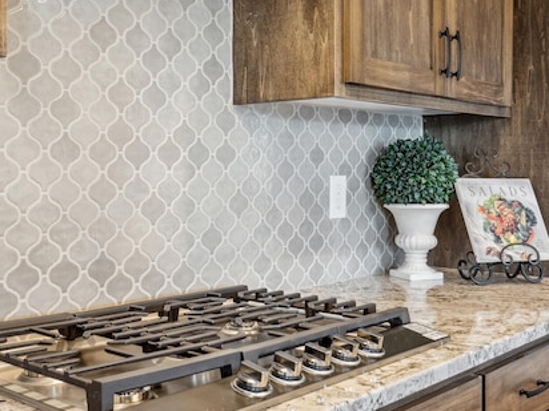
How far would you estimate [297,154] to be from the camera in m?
2.19

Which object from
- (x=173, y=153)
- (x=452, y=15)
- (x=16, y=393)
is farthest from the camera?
(x=452, y=15)

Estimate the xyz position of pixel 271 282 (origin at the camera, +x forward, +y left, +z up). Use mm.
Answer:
(2115, 10, -213)

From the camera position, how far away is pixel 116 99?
167 cm

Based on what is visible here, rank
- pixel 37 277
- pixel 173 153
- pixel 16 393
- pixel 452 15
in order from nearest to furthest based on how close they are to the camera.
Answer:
pixel 16 393 → pixel 37 277 → pixel 173 153 → pixel 452 15

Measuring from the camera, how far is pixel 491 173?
264cm

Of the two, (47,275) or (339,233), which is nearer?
(47,275)

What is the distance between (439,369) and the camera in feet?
4.48

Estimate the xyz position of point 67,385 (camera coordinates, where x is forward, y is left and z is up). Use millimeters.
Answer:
(1197, 329, -286)

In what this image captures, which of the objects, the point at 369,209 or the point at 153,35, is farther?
the point at 369,209

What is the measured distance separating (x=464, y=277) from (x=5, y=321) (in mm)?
1463

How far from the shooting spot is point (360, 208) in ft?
8.02

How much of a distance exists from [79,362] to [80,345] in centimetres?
19

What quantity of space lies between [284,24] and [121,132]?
497 millimetres

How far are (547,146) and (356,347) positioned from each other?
1449 mm

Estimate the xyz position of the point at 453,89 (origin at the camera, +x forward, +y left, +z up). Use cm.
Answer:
(219, -51, 33)

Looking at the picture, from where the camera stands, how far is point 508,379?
5.34ft

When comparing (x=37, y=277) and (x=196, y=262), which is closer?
(x=37, y=277)

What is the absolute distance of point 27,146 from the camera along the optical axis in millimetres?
1496

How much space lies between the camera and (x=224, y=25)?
1947 millimetres

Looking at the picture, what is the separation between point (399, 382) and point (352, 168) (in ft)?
4.01

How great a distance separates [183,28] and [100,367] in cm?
99

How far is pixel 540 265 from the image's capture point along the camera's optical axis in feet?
7.83
